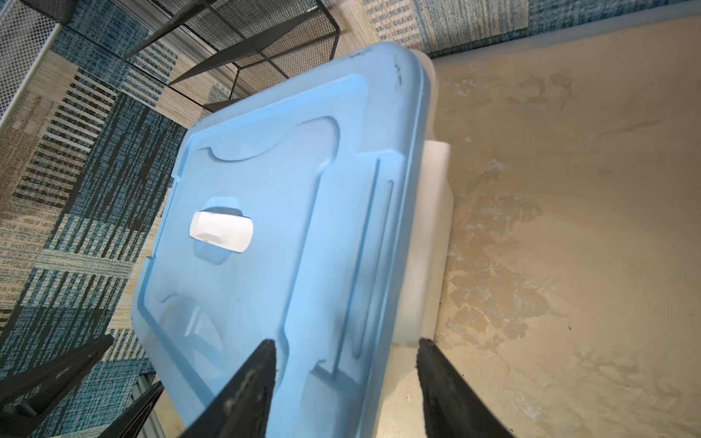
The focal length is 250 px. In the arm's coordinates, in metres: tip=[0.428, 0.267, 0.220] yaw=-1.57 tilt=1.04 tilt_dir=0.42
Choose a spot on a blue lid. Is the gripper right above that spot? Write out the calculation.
Blue lid: pixel (284, 227)
Where the gripper would land: (362, 354)
Offset right in the image ≈ -0.054 m
Offset up in the image ≈ 0.066 m
Image right, in the arm's axes = (cos(yaw), sin(yaw)) = (cos(-1.57), sin(-1.57)) = (0.001, -1.000)
Image up, in the arm's axes = (-sin(yaw), cos(yaw)) = (1.000, 0.001)
Move = offset right × image right + offset up × image up = -0.054 × (0.001, -1.000) + 0.066 × (1.000, 0.001) = (0.066, 0.054) m
Goal = tip + move = (0.428, 0.267) + (0.066, 0.054) = (0.494, 0.321) m
Length of the move = √(0.066² + 0.054²) = 0.085 m
Lined up (within 0.02 m)? 0.085 ≥ 0.02, so no
